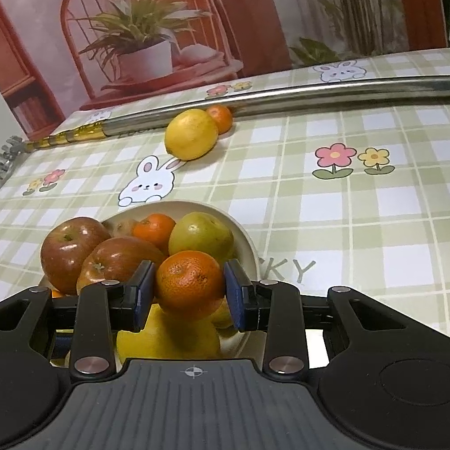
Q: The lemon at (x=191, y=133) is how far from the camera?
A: The camera is 0.363 meters from the lemon at (x=191, y=133).
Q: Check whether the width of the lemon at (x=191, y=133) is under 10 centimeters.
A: Yes.
